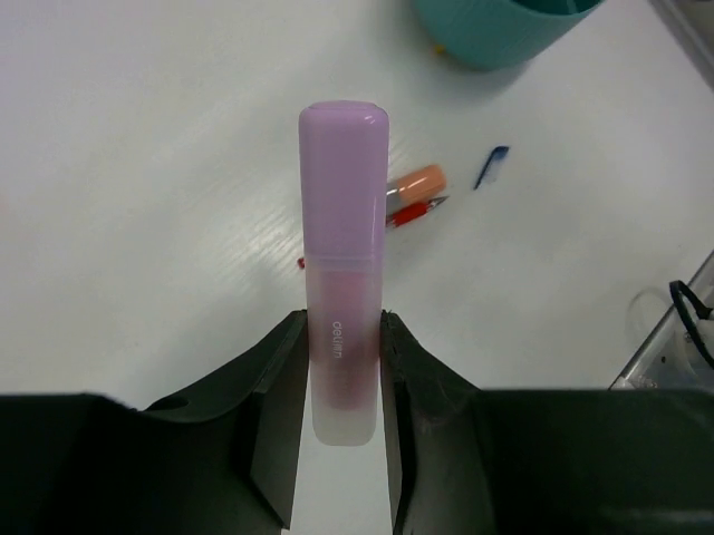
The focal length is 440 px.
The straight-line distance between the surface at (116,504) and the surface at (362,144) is 9.3 centimetres.
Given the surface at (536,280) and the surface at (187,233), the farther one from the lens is the surface at (536,280).
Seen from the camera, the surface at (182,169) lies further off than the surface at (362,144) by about 20.7 centimetres.
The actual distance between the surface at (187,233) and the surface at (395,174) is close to 16.9 centimetres.
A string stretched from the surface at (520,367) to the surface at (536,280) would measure 7.8 centimetres.
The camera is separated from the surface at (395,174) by 36.3 centimetres.
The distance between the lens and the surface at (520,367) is 37.9 centimetres.
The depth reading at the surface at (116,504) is 3.9 centimetres.
